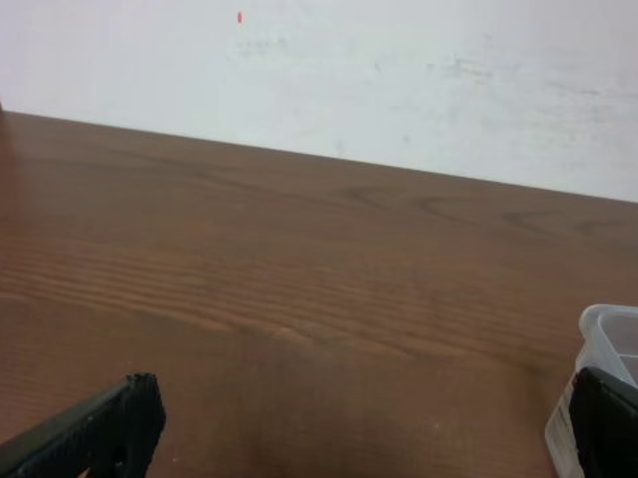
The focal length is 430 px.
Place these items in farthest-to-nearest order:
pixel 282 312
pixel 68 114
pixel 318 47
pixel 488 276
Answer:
1. pixel 68 114
2. pixel 318 47
3. pixel 488 276
4. pixel 282 312

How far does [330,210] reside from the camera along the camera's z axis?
1.630ft

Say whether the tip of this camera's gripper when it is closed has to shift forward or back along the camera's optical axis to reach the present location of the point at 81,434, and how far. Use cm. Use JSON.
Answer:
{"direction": "back", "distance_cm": 2.2}

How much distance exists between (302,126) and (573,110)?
0.355 metres

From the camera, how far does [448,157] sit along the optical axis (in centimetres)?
58.4

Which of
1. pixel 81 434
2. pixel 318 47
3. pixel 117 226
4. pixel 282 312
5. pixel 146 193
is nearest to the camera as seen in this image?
pixel 81 434

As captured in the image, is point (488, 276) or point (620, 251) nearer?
point (488, 276)

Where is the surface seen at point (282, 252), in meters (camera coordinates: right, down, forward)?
(-0.034, 0.013, 0.421)

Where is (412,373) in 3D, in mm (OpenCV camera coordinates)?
(68, 97, 307)

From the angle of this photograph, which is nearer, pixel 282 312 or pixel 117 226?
pixel 282 312

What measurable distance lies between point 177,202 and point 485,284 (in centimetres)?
33.5

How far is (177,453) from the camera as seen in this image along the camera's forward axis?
0.824 feet

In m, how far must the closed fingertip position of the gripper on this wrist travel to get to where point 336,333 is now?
0.244

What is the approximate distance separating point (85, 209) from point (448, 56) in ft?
1.461

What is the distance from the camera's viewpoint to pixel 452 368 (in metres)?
0.312

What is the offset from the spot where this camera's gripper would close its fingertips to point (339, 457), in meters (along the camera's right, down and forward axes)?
(0.005, 0.095, 0.158)

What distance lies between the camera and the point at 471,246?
451 millimetres

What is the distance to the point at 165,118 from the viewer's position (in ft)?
2.072

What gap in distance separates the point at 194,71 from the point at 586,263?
536 millimetres

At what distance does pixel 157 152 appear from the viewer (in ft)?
1.951

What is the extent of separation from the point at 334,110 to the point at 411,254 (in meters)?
0.250

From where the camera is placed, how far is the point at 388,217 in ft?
1.610

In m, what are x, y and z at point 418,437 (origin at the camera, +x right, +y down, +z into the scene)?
(0.062, 0.124, 0.265)

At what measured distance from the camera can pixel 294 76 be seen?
565 millimetres

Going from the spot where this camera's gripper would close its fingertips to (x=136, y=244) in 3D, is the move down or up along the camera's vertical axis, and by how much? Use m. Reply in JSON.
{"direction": "up", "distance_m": 0.028}

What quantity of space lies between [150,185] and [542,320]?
1.439 feet

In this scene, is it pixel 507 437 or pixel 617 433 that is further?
pixel 507 437
